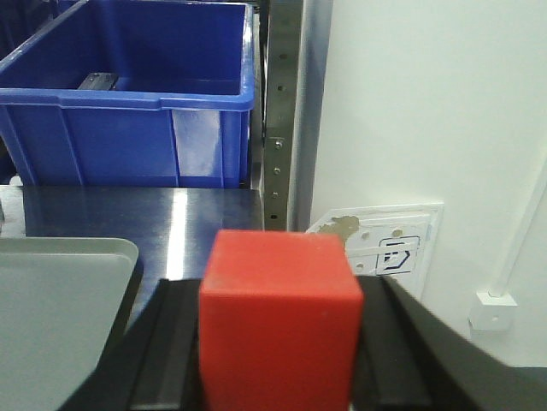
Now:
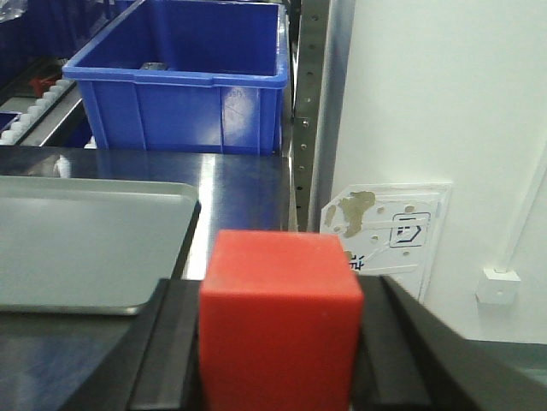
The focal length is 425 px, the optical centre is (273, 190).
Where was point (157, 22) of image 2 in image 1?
[105, 26]
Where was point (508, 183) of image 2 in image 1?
[505, 203]
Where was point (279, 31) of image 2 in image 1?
[245, 37]
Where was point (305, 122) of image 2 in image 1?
[278, 142]
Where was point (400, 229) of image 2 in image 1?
[387, 255]
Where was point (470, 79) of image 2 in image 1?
[464, 90]
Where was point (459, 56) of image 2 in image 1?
[451, 65]
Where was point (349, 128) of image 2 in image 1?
[328, 147]
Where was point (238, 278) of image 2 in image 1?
moved
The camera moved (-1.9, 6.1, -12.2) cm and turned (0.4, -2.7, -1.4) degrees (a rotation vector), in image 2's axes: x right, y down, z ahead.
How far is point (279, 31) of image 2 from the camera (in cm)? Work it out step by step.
Match in image 1: (245, 37)
Lens distortion: small
Without the rotation = (245, 37) rotated by (-0.4, 2.7, 1.4) degrees = (269, 40)
Parallax in x = 269 - 279 = -10 px
Pixels from centre = 269 - 273 = -4 px
Depth = (focal length * move right - pixels from centre * move ahead) / parallax = (425 * (-1.9) - (-4) * (-12.2)) / (-10) = (-807.5 - 48.8) / (-10) = -856.3 / (-10) = 85.6 cm
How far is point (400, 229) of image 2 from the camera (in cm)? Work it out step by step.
Match in image 1: (387, 255)
Lens distortion: small
Without the rotation = (387, 255) rotated by (-0.4, 2.7, 1.4) degrees = (407, 262)
Parallax in y = 262 - 229 = 33 px
Pixels from centre = 262 - 190 = 72 px
Depth = (focal length * move down - pixels from centre * move ahead) / parallax = (425 * 6.1 - 72 * (-12.2)) / 33 = (2592.5 - (-878.4)) / 33 = 3470.9 / 33 = 105.2 cm
